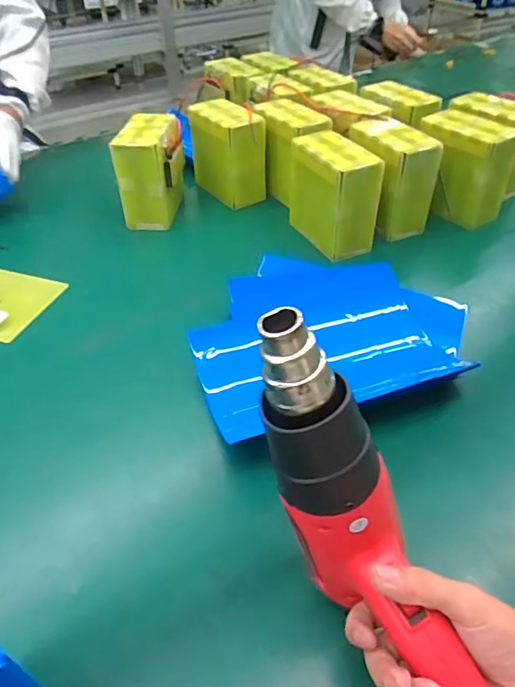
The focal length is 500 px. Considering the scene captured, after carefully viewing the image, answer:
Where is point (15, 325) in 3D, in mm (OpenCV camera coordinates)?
(-322, -24, 667)

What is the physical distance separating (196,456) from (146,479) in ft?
0.19

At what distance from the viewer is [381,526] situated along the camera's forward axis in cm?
32.2

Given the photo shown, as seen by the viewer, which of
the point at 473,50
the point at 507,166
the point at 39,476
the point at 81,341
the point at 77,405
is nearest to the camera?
the point at 39,476

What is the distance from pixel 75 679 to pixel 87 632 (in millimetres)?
33

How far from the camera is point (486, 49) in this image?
1.59m

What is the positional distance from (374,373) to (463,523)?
6.70 inches

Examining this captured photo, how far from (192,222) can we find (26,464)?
51.0 centimetres

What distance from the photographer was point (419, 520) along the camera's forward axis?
0.45 metres

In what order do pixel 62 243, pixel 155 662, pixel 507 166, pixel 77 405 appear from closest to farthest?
pixel 155 662
pixel 77 405
pixel 507 166
pixel 62 243

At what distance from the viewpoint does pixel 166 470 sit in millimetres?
531

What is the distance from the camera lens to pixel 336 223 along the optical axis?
0.73 meters

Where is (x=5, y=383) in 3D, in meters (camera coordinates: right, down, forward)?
(-0.299, 0.048, 0.596)

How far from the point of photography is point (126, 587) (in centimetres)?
42.3

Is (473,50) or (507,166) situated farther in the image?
(473,50)

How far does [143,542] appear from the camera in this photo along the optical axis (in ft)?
1.50

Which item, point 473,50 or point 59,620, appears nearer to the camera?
point 59,620

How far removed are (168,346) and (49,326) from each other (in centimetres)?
16.5

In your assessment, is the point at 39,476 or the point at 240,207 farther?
the point at 240,207

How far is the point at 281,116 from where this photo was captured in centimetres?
83.8

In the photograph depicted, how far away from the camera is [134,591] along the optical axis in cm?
42.1

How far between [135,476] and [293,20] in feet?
5.63

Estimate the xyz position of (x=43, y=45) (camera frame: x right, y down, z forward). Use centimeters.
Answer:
(-42.8, -59.4, 100.3)
